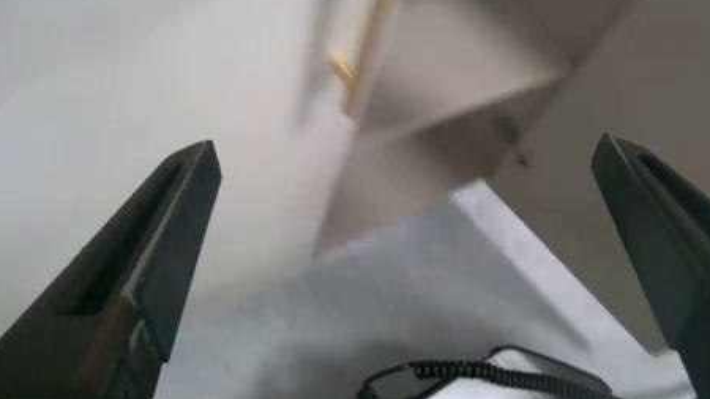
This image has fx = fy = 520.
Q: Is the spot at (248, 201) or the spot at (409, 202) the nearer one?
A: spot at (248, 201)
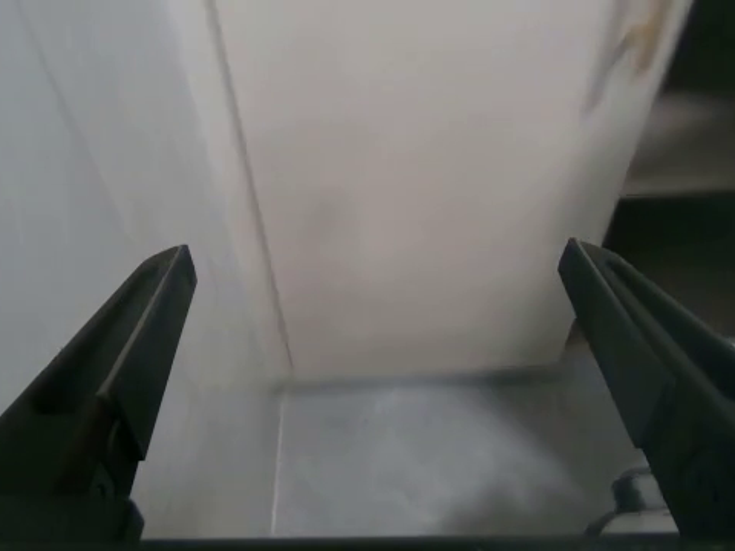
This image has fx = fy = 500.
Q: Is the spot at (258, 104) or the spot at (496, 245) the nearer one?
A: spot at (258, 104)
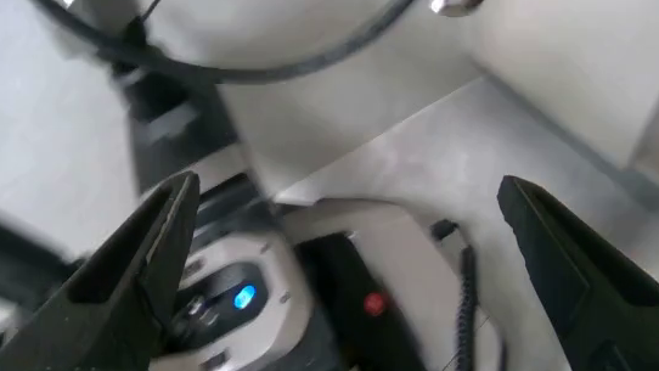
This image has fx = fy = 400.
Q: Is the spot at (299, 181) or the spot at (265, 263) the nearer one?
A: spot at (265, 263)
